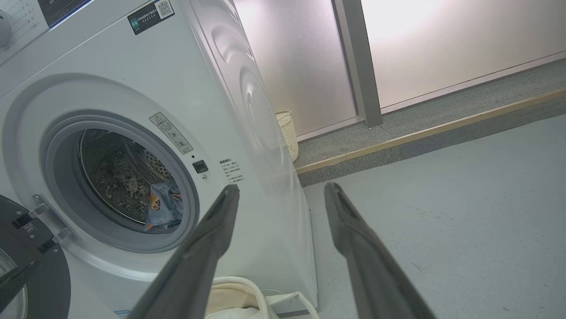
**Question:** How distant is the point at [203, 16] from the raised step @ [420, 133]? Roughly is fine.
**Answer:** approximately 39 inches

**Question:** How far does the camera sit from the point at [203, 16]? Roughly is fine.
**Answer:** approximately 13 inches

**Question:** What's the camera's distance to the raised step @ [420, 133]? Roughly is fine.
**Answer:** approximately 38 inches

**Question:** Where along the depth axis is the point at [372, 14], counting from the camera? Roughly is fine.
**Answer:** approximately 41 inches

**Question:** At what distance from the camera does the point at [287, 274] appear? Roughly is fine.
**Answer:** approximately 19 inches

